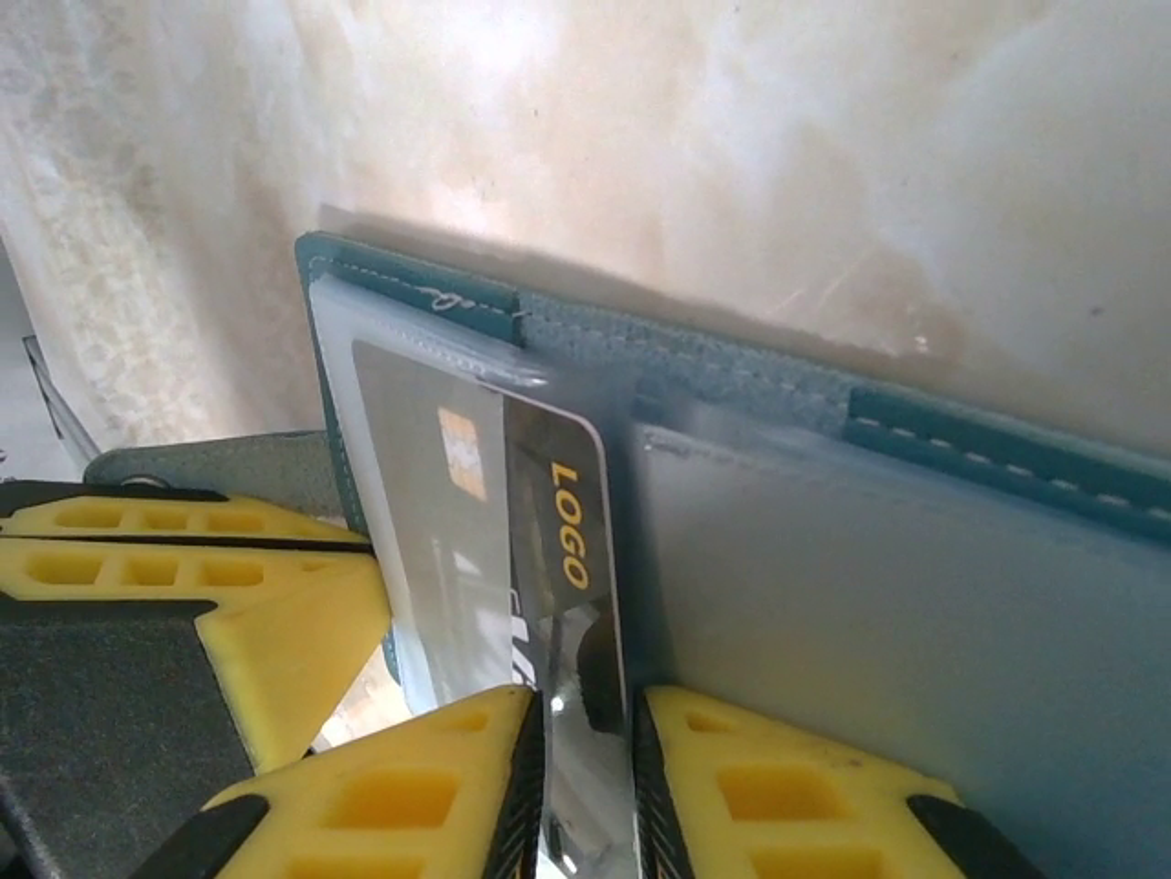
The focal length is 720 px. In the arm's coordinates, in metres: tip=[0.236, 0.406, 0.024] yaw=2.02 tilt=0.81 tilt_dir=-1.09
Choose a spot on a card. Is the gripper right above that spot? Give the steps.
Card: pixel (569, 531)
Spot straight below the gripper: (598, 713)
Error right in the picture ≈ -0.005 m
Error up in the picture ≈ 0.026 m
Picture right, in the arm's axes = (cos(yaw), sin(yaw)) = (cos(2.02), sin(2.02)) = (-0.434, 0.901)
Picture up, in the arm's axes = (-sin(yaw), cos(yaw)) = (-0.901, -0.434)
Move = error right × picture right + error up × picture up = -0.005 × (-0.434, 0.901) + 0.026 × (-0.901, -0.434) = (-0.021, -0.016) m
Target = tip + move = (0.236, 0.406) + (-0.021, -0.016) = (0.215, 0.390) m
Distance to move = √((-0.021)² + (-0.016)²) = 0.026 m
Lined up (within 0.02 m)? 0.026 ≥ 0.02, so no
